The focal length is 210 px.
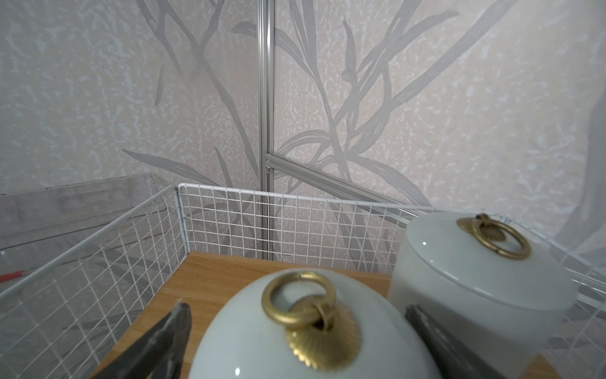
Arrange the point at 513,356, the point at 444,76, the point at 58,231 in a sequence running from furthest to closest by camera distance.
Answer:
1. the point at 58,231
2. the point at 444,76
3. the point at 513,356

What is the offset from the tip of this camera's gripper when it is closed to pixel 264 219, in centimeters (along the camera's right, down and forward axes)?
(-10.9, 4.0, 62.7)

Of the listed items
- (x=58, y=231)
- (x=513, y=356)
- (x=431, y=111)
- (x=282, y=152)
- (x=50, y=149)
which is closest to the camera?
(x=513, y=356)

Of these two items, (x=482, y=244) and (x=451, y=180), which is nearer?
(x=482, y=244)

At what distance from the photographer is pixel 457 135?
0.320m

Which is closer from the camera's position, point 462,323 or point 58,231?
point 462,323

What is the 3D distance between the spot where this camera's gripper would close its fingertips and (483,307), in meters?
0.085

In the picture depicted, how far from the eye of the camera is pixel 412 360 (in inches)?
2.49

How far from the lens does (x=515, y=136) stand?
27.7 centimetres

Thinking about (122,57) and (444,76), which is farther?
(122,57)

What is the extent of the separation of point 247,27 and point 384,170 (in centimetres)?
44.6

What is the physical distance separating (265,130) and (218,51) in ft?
0.670

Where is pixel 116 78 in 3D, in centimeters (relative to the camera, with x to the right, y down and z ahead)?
(-32.5, -19.1, 38.5)

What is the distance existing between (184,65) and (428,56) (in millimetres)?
458

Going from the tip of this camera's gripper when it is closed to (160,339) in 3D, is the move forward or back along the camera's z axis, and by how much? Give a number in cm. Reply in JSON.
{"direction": "back", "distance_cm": 2.1}

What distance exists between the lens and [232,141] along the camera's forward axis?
57.7cm

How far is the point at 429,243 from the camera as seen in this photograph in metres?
0.118

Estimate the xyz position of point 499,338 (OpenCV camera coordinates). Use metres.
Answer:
(0.095, 0.064, 0.100)

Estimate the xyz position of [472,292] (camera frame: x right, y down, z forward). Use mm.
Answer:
(82, 44, 98)

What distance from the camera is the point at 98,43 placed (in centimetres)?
35.8

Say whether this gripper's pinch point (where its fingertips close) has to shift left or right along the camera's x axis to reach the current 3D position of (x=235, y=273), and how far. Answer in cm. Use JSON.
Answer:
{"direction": "left", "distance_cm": 5.7}

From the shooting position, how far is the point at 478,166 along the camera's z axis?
0.312 meters

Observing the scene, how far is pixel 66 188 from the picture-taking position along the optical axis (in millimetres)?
385

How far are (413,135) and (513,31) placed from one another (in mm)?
153

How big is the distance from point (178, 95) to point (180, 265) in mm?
391

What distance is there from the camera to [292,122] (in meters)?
0.559

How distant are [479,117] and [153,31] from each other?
0.565m
